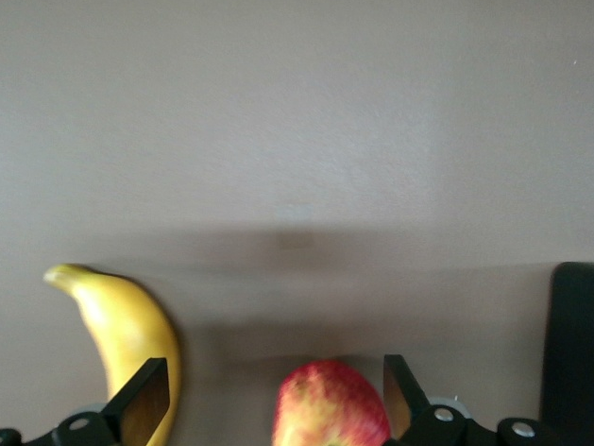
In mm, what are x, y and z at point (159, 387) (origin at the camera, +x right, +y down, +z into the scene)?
(-53, 64, 140)

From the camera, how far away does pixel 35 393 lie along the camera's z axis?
25.2 centimetres

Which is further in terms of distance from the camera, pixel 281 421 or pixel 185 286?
pixel 185 286

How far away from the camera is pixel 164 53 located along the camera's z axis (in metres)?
0.234

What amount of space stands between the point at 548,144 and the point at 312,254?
6.73 inches

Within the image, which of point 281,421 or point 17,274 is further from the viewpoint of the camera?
point 17,274

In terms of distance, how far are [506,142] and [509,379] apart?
0.162 metres

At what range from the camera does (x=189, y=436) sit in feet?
0.829

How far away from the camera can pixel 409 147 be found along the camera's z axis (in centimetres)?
23.7

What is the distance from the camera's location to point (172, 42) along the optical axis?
0.234 metres

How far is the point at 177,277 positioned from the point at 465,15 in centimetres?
25.2

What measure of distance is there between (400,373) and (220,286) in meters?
0.146

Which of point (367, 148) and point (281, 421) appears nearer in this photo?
point (281, 421)

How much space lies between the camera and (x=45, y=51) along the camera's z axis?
0.771 feet

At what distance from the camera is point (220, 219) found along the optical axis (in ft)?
0.793

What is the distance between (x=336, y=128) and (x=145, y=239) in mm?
145

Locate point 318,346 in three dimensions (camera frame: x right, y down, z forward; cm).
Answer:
(1.5, 8.4, 24.8)

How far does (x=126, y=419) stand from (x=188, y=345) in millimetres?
137

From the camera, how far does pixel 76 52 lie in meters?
0.235

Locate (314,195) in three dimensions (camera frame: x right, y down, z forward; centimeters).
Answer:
(1.2, -1.8, 24.0)

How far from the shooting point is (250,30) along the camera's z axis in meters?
0.233
